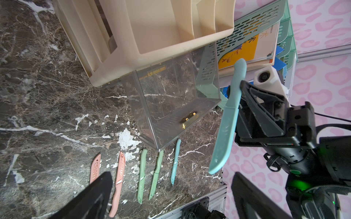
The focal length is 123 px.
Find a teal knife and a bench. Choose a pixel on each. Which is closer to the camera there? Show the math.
Teal knife: pixel (226, 121), depth ≈ 15.1 cm
Bench: pixel (48, 106), depth ≈ 25.5 cm
Depths: 15.1 < 25.5
Closer: teal knife
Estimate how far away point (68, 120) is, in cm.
27.8
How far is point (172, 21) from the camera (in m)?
0.157
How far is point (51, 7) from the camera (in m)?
0.250
